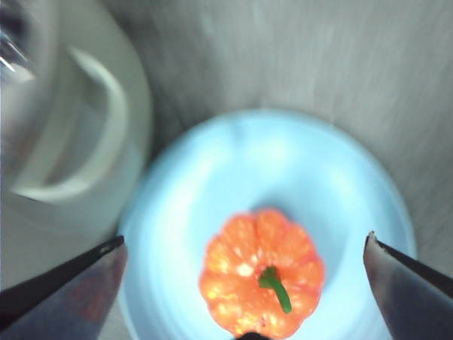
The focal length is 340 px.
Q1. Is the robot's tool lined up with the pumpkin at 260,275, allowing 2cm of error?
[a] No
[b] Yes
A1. a

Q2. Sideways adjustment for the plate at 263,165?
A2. 1.4cm to the right

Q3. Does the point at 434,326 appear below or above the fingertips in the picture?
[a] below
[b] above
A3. a

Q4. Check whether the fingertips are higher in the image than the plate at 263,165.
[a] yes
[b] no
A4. b

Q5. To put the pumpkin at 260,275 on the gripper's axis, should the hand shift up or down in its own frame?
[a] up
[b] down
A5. b

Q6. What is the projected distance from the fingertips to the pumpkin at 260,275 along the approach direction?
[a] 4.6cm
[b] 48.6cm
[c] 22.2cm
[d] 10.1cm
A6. a

